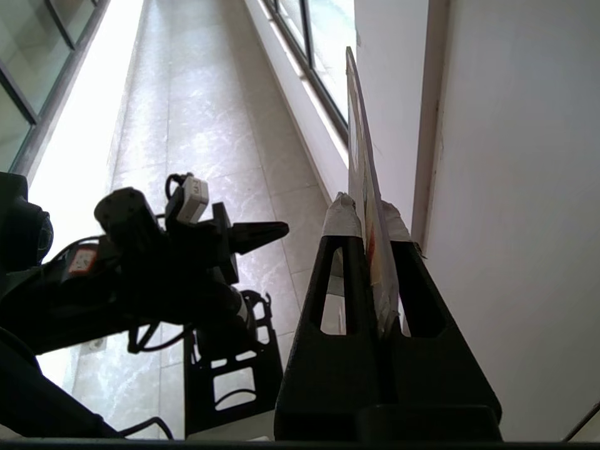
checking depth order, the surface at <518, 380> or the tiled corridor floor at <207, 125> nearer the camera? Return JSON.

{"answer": "surface at <518, 380>"}

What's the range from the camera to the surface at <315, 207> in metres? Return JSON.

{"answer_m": 2.23}

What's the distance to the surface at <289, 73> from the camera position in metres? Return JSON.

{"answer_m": 2.66}

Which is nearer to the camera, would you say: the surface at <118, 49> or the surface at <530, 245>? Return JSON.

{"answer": "surface at <530, 245>"}

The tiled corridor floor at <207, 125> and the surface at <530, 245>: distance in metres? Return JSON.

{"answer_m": 2.78}

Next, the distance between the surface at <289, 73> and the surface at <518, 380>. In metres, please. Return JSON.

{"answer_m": 2.40}

